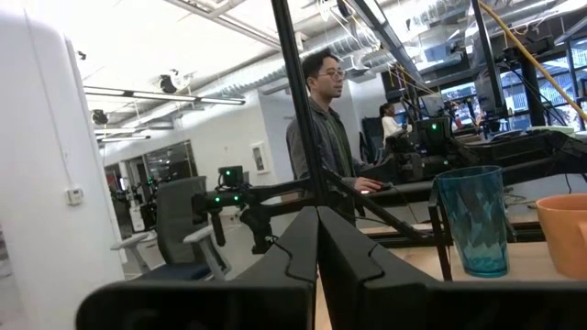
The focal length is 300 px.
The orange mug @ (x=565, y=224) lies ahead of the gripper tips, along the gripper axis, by 23.3 cm.
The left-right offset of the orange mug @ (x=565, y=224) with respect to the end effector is 34.0 cm right.
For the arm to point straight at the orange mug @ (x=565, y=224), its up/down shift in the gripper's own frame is 14.4 cm down.
